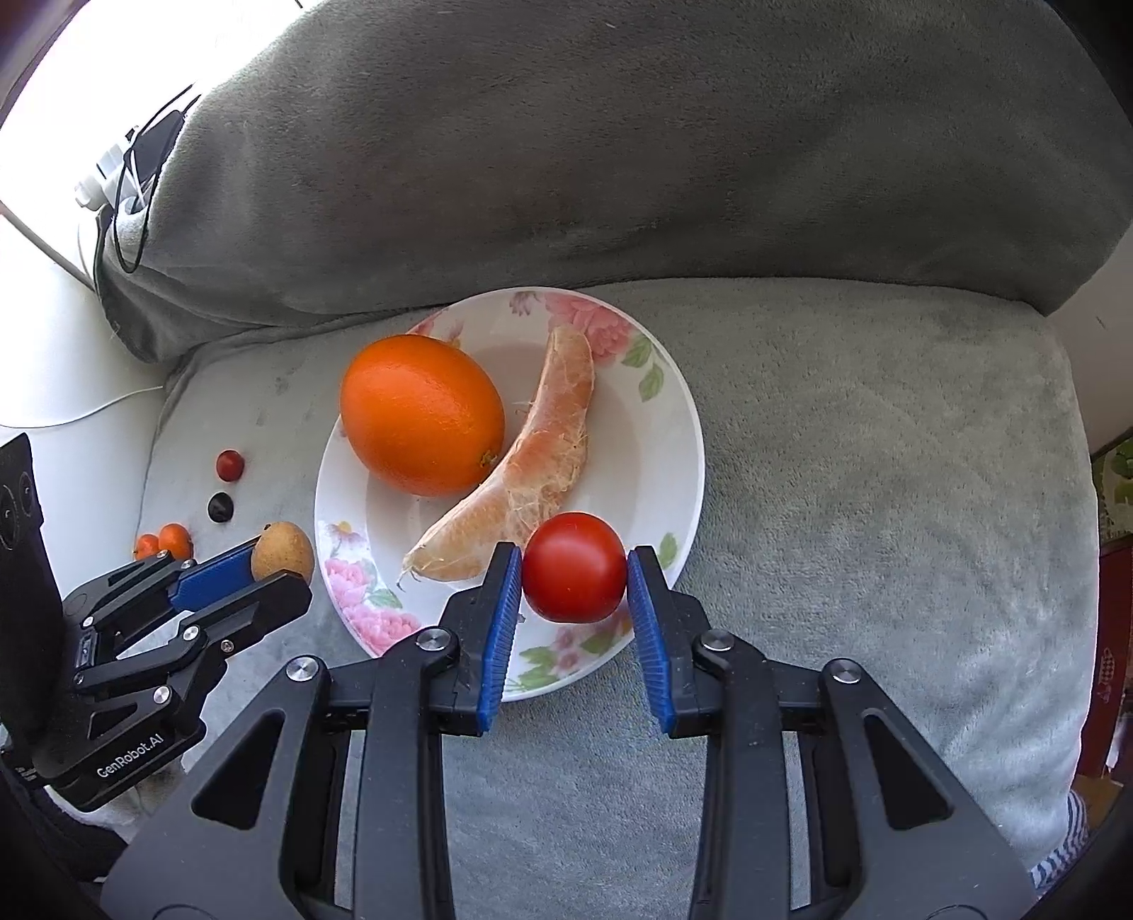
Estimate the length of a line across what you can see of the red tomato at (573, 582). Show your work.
True size ≈ 3.2 cm
Endpoints: (573, 512), (573, 622)
Size in the image = 622 − 512 = 110 px
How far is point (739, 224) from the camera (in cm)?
17.1
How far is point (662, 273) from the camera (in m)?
0.212
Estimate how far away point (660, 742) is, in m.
0.139
